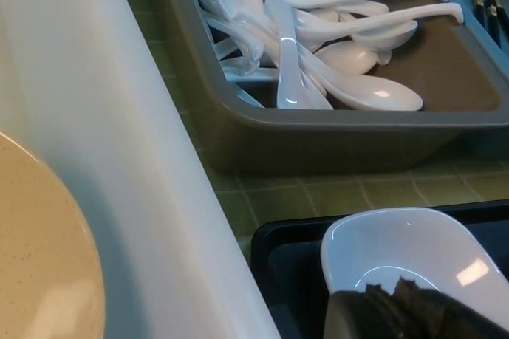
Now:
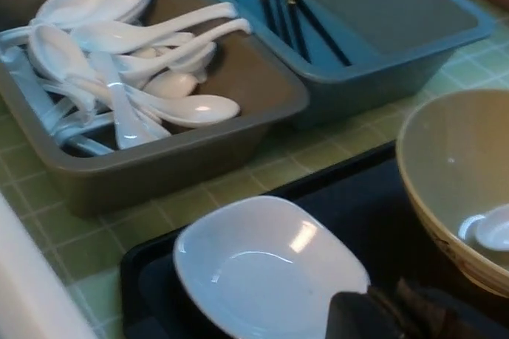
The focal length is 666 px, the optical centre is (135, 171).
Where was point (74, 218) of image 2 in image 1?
[210, 170]
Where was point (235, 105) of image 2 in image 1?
[418, 100]
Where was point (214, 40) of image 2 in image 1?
[416, 20]
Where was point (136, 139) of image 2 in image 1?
[297, 105]
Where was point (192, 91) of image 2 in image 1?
[368, 70]
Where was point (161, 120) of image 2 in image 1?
[326, 93]
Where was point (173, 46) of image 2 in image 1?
[360, 15]
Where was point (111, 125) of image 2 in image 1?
[271, 82]
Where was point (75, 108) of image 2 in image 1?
[238, 53]
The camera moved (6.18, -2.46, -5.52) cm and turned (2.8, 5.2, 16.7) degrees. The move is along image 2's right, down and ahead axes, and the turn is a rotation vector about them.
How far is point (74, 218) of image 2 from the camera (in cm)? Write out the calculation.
In image 1: (210, 170)
Lens distortion: small
With the camera's turn undone = (210, 170) rotated by (-2.8, -5.2, -16.7) degrees = (151, 189)
Shift in x = 151 - 74 = 77 px
Pixels from centre = 151 - 135 = 16 px
Depth = (focal length * move right - pixels from centre * move ahead) / shift = (666 * 6.18 - 16 * (-5.52)) / 77 = (4115.88 - (-88.32)) / 77 = 4204.2 / 77 = 54.6 cm
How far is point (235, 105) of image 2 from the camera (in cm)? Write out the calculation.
In image 1: (418, 100)
Lens distortion: small
With the camera's turn undone = (418, 100) rotated by (-2.8, -5.2, -16.7) degrees = (322, 67)
Shift in x = 322 - 235 = 87 px
Pixels from centre = 322 - 135 = 187 px
Depth = (focal length * move right - pixels from centre * move ahead) / shift = (666 * 6.18 - 187 * (-5.52)) / 87 = (4115.88 - (-1032.24)) / 87 = 5148.12 / 87 = 59.2 cm
